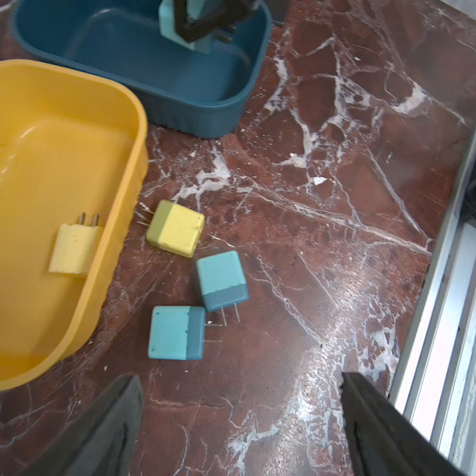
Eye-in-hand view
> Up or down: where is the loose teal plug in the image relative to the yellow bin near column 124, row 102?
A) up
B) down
B
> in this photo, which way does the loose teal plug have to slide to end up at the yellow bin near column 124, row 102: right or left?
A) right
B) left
B
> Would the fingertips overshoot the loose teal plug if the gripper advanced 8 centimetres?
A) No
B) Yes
A
